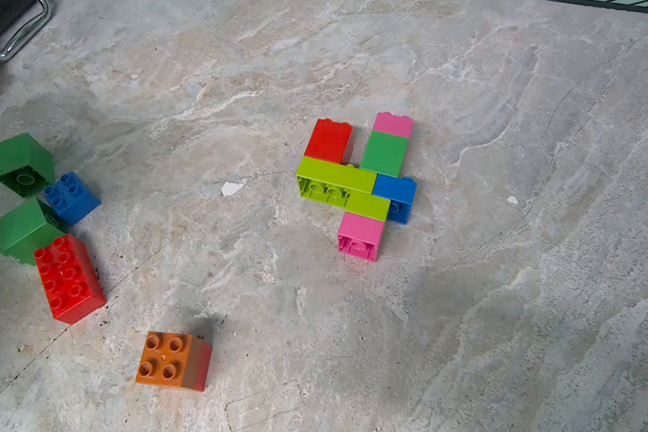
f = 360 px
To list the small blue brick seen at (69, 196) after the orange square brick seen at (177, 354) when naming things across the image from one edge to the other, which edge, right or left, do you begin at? Right
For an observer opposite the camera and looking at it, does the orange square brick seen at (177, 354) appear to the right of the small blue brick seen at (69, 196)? No
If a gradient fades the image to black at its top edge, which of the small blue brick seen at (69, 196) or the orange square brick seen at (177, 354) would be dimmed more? The small blue brick
